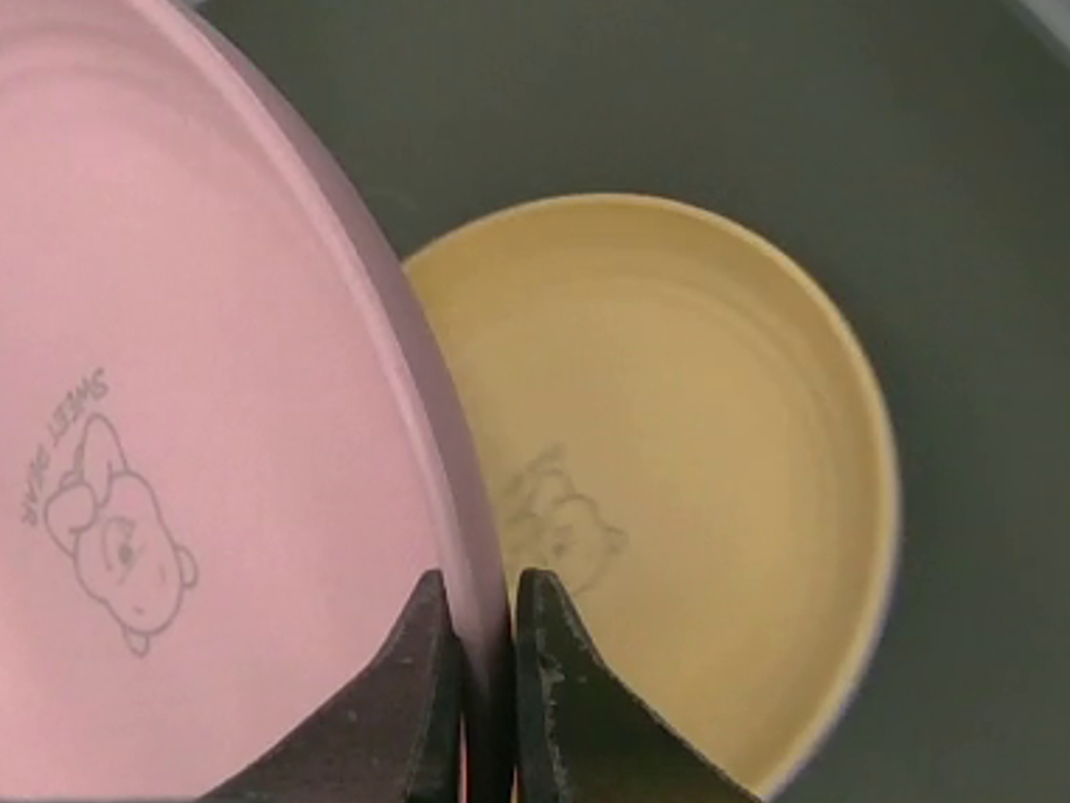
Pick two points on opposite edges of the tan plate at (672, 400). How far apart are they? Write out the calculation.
Physical span ~ 17.5 cm
Edge pixels: (598, 195), (790, 776)
Apparent span = sqrt((790 - 598)**2 + (776 - 195)**2) = 612 px
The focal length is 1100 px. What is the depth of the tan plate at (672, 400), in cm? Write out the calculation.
Depth = focal length * physical span / apparent span = 1100 * 17.5 / 612 = 31.5 cm
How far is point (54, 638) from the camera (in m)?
0.21
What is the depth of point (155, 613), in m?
0.19
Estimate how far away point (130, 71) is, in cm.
15.7
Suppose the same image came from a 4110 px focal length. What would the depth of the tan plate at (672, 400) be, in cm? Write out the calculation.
Depth = focal length * physical span / apparent span = 4110 * 17.5 / 612 = 117.5 cm
